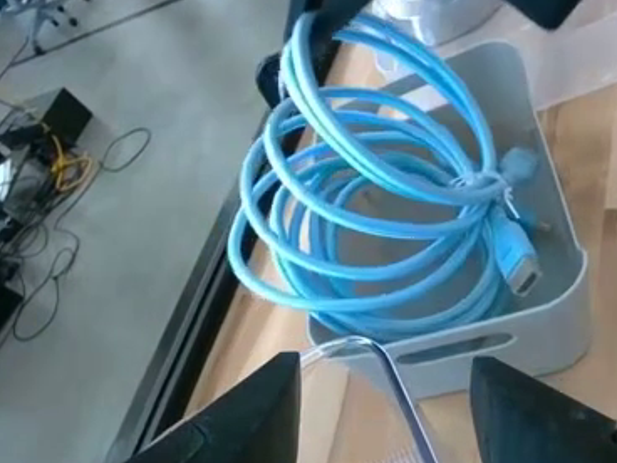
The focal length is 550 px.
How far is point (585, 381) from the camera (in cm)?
27.9
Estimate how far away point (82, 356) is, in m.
2.082
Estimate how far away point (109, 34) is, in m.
3.971
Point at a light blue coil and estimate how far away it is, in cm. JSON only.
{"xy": [359, 158], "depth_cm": 22.4}
